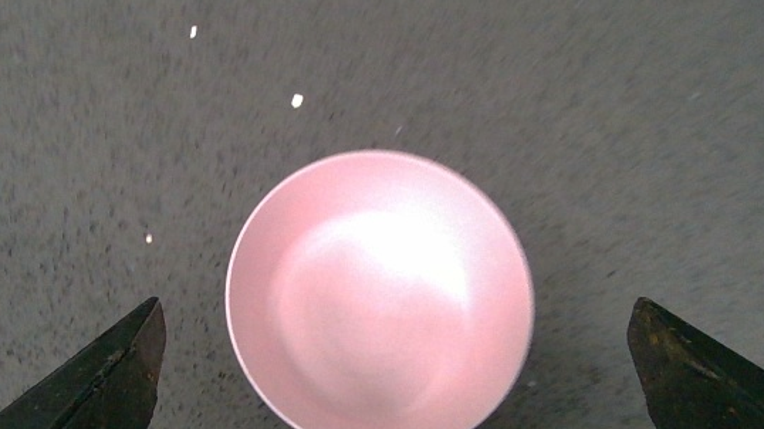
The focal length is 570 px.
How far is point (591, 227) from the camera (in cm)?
28.4
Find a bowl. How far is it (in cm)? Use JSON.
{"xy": [382, 303], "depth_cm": 26.2}
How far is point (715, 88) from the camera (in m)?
0.325
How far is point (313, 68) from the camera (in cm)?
31.7
